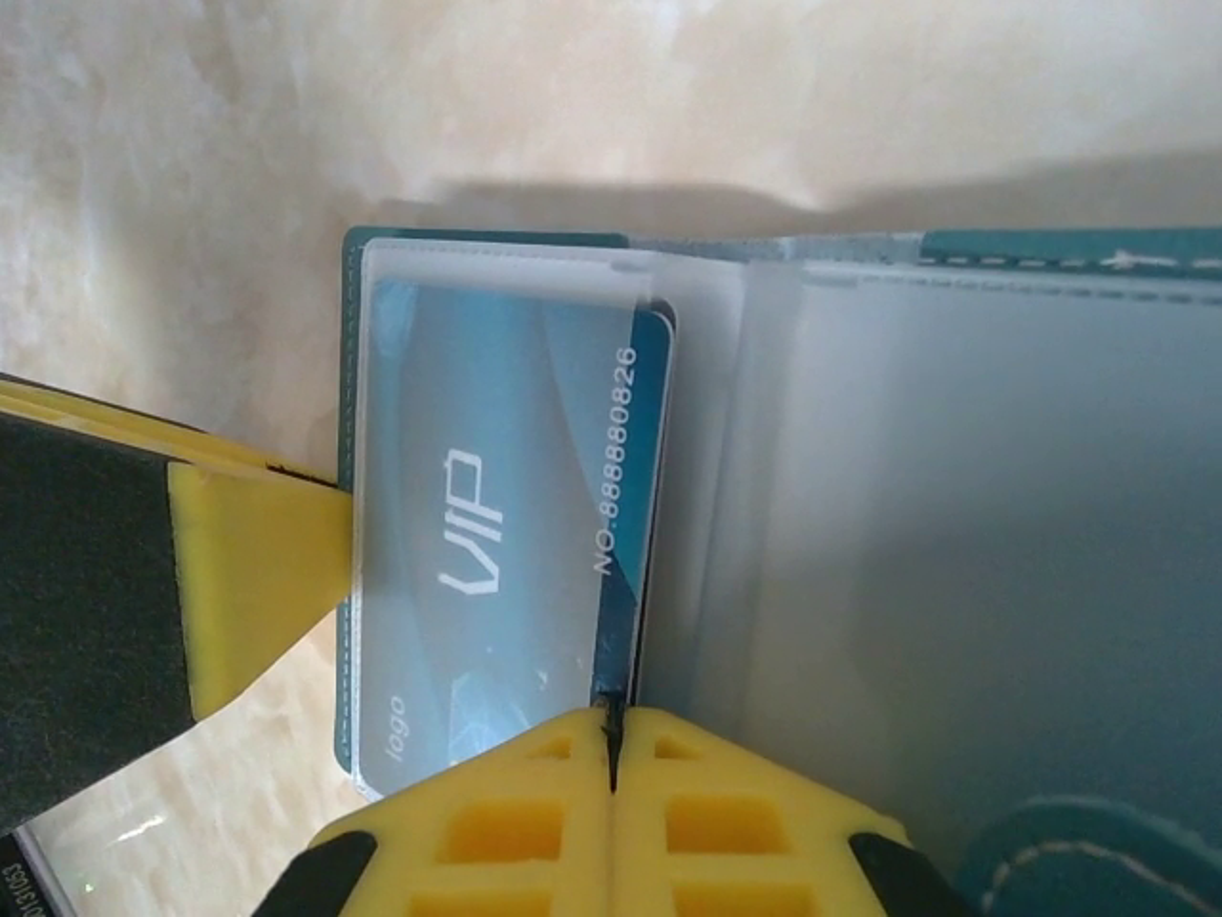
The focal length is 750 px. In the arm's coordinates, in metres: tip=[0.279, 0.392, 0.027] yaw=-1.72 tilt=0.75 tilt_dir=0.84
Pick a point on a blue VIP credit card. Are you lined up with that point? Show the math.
Blue VIP credit card: pixel (510, 411)
Going straight down, the gripper lands at: (682, 712)
Gap right in the picture: about -0.022 m
Gap up in the picture: about 0.042 m
Picture right, in the arm's axes = (cos(yaw), sin(yaw)) = (cos(-1.72), sin(-1.72)) = (-0.149, -0.989)
Picture up, in the arm's axes = (-sin(yaw), cos(yaw)) = (0.989, -0.149)
Move = gap right * picture right + gap up * picture up = -0.022 * (-0.149, -0.989) + 0.042 * (0.989, -0.149) = (0.045, 0.015) m
New position = tip + move = (0.279, 0.392) + (0.045, 0.015) = (0.324, 0.407) m
Length of the move = sqrt(0.045^2 + 0.015^2) = 0.047 m
Lined up (within 0.02 m)? 0.047 >= 0.02, so no
